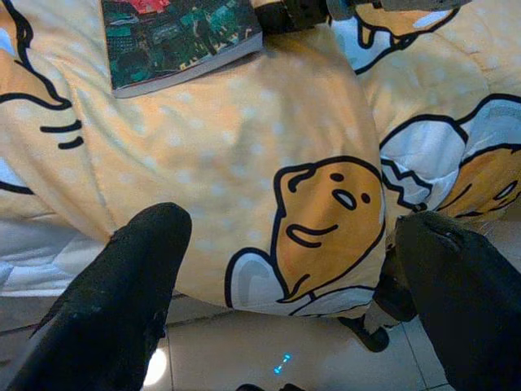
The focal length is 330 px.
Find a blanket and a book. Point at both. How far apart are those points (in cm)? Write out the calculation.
Blanket: pixel (368, 120), depth ≈ 30.3 cm
Book: pixel (164, 42), depth ≈ 30.3 cm
Gap in the image plane ≈ 20.2 cm
Depth gap = 30.3 − 30.3 = 0.0 cm
Distance = √(gap in the image plane² + depth gap²) = √(20.2² + 0.0²) = 20.2 cm
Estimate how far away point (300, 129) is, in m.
0.290
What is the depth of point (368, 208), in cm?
31.8
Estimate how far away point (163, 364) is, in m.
0.721
